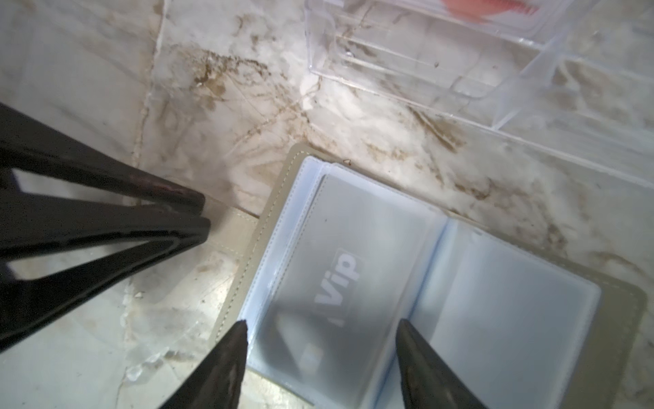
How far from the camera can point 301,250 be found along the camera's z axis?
0.378 feet

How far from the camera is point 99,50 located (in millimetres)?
133

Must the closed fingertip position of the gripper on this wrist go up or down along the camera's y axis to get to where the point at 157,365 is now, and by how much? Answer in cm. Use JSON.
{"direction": "down", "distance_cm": 2.6}

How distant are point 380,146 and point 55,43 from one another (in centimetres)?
19.9

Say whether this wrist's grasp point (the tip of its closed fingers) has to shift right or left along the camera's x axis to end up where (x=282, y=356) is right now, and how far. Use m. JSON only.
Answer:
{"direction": "left", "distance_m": 0.020}

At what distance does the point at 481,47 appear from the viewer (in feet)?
0.390

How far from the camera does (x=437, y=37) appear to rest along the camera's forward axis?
121 mm

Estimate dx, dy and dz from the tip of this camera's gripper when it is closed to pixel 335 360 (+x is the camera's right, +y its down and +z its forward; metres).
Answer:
(0.005, 0.019, 0.013)

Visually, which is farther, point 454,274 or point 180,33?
point 180,33

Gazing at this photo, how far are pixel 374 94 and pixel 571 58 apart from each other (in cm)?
10.0

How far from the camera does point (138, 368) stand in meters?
0.116

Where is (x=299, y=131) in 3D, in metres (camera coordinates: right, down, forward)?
(-0.012, -0.035, 0.121)

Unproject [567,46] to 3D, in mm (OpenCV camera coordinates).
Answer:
(125, -74, 116)

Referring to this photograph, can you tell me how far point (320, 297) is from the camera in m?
0.112

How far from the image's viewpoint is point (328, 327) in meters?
0.111

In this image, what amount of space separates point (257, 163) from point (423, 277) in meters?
0.099

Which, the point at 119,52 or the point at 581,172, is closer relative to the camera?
the point at 581,172

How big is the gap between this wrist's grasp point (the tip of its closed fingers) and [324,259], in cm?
3.1

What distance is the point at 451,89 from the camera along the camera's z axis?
0.118 metres

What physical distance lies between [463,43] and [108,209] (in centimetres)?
16.8

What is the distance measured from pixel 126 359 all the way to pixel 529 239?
8.18 inches

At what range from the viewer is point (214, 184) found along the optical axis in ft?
0.400

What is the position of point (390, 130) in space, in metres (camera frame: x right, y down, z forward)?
(0.035, -0.035, 0.118)

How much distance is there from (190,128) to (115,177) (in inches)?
2.05
